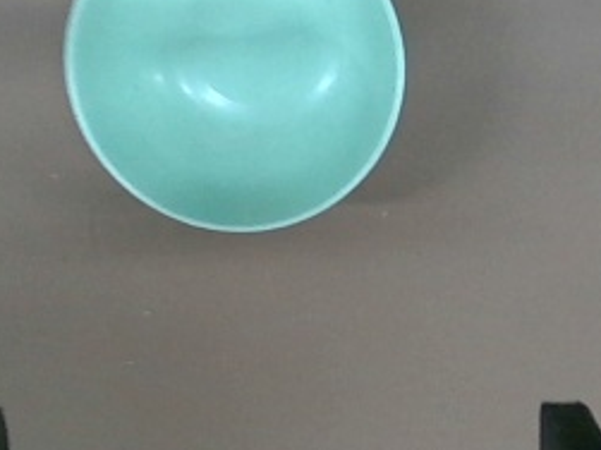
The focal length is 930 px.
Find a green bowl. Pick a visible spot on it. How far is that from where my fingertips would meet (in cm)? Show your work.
Where the fingertips would meet: at (275, 424), depth ≈ 16.4 cm
Green bowl: at (231, 37), depth ≈ 40.7 cm
Ahead = object depth − fingertip depth = 40.7 − 16.4 = 24.3 cm
Right of the fingertips ≈ -3.5 cm
Down from the fingertips ≈ -8.2 cm
Distance = √(ahead² + right² + down²) = √(24.3² + (-3.5)² + (-8.2)²) = 25.9 cm
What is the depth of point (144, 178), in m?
0.388
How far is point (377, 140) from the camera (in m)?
0.378
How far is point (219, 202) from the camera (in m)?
0.390
